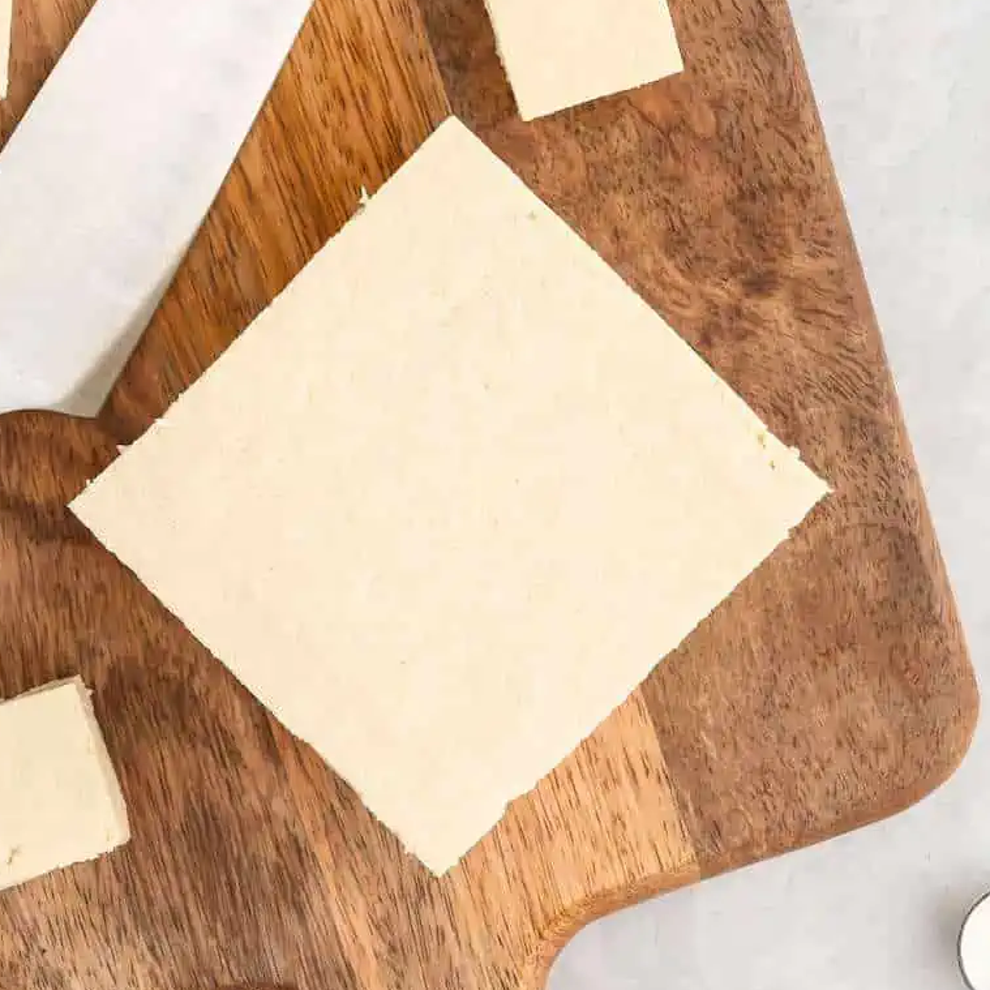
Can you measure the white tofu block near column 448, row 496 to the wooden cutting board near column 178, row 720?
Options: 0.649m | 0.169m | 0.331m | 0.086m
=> 0.086m
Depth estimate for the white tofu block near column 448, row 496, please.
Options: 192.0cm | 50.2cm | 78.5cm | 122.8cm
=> 50.2cm
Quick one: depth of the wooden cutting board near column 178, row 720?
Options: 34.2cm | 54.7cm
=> 54.7cm
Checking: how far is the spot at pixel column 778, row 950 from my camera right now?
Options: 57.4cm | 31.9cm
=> 57.4cm
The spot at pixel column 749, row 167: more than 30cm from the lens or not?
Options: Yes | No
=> Yes
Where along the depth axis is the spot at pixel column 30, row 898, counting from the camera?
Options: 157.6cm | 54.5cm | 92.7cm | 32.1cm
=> 54.5cm
